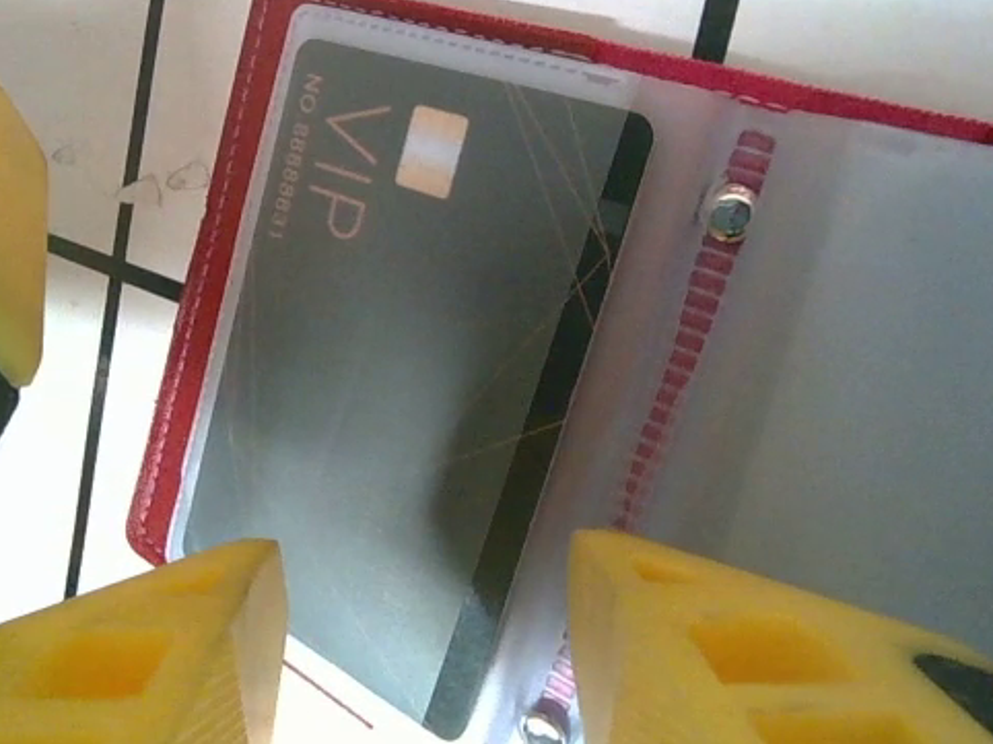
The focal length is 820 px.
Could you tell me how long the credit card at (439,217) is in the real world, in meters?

0.088 meters

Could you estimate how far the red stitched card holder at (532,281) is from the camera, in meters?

0.098 meters

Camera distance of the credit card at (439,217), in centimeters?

10.4 centimeters

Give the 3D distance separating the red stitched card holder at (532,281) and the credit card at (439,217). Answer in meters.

0.015 meters

